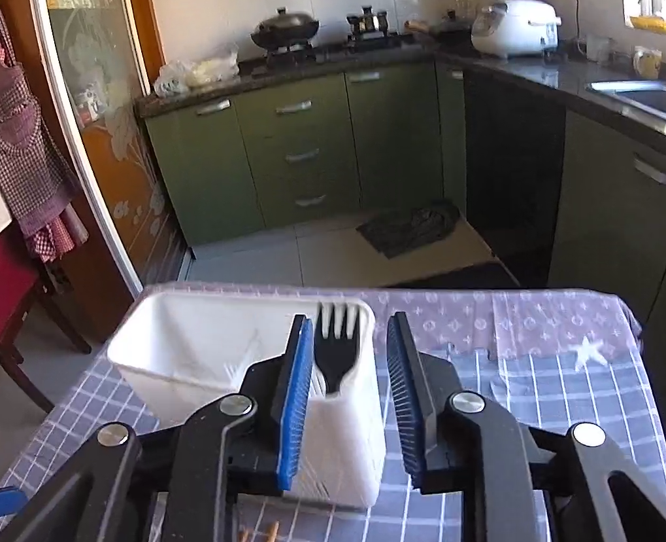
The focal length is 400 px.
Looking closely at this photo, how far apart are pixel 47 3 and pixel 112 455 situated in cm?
137.1

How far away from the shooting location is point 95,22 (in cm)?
109.1

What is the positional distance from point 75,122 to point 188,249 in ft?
3.391

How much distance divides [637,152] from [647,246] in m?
0.192

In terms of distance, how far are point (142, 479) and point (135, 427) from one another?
0.335 meters

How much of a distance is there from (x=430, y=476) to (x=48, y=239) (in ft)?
4.817

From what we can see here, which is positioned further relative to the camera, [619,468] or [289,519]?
[289,519]

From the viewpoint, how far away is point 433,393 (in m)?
0.087

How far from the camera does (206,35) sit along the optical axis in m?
1.749

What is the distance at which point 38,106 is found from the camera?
88.4 centimetres

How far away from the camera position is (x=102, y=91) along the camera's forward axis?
3.866 feet

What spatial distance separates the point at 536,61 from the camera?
3.518 ft

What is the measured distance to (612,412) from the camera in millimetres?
263

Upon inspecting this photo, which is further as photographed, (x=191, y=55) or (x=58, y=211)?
(x=191, y=55)

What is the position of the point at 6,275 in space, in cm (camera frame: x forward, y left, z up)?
(103.8, 111.2, -5.0)

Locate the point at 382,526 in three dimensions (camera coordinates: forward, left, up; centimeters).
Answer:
(24.2, -3.3, -18.2)

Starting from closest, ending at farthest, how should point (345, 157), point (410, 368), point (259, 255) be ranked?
point (410, 368) → point (345, 157) → point (259, 255)

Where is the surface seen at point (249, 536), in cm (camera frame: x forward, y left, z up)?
(24.7, 6.2, -19.8)

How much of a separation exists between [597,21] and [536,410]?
59.56 inches

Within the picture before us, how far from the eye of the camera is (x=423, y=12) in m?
1.804

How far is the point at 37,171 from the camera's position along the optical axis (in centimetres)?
95.7

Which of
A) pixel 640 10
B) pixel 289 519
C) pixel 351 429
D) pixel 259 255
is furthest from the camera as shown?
pixel 259 255

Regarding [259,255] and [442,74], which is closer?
[442,74]
